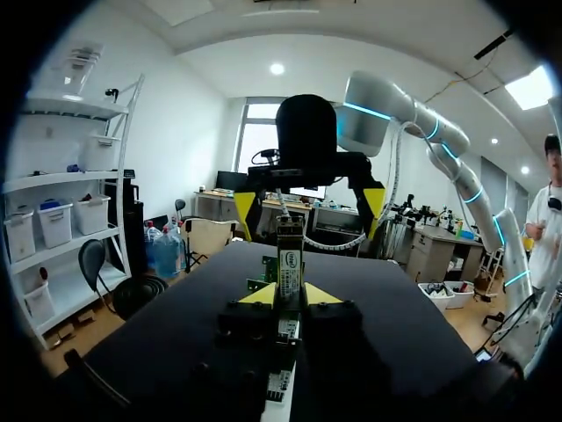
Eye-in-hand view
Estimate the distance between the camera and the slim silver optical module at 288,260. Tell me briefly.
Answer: Maybe 0.10m.
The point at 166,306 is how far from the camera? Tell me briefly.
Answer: Estimated at 0.28m.
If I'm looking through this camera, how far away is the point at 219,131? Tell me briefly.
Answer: Estimated at 2.98m.
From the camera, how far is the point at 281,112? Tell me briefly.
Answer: Looks like 0.19m.
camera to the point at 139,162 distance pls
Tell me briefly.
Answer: Approximately 1.53m.
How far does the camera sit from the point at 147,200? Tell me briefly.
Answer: About 1.77m.
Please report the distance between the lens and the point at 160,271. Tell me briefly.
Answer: It's about 1.44m away.
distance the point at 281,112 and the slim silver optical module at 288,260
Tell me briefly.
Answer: Around 0.17m, point to point.
